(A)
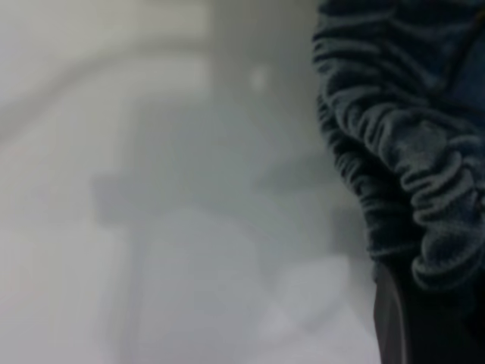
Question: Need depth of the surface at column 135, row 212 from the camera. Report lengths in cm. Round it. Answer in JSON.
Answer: {"result_cm": 19}

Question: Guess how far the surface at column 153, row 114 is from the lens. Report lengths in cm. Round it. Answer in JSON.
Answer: {"result_cm": 18}

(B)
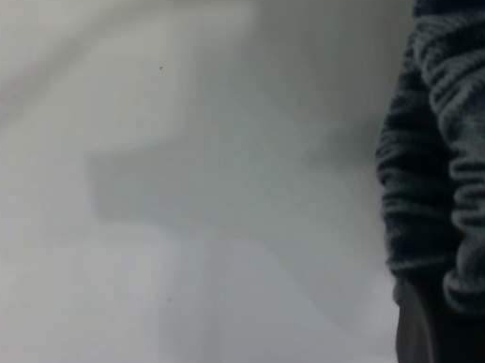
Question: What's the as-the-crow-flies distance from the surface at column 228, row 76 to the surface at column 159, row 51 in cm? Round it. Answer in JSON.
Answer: {"result_cm": 2}

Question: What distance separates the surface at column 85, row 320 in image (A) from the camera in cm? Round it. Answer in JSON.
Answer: {"result_cm": 20}

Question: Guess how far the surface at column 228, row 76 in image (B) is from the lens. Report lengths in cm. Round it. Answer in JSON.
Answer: {"result_cm": 18}

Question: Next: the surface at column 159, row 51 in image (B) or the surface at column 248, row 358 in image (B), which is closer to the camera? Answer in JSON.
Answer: {"result": "surface at column 159, row 51 in image (B)"}

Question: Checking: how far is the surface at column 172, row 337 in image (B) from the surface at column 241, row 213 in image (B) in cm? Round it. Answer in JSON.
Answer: {"result_cm": 5}

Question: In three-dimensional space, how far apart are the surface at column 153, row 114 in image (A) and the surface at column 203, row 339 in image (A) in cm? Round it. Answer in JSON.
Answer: {"result_cm": 10}

